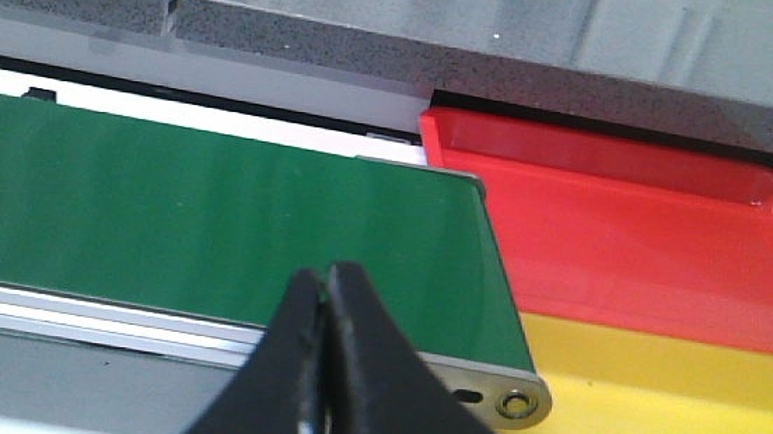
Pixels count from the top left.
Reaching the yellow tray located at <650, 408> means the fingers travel 16.2 cm to the right, 17.7 cm down and 17.3 cm forward.
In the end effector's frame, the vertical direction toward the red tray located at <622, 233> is down.
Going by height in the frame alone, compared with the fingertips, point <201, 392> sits lower.
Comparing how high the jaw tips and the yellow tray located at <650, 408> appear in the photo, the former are higher.
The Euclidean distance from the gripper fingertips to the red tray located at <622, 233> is 43.2 cm.
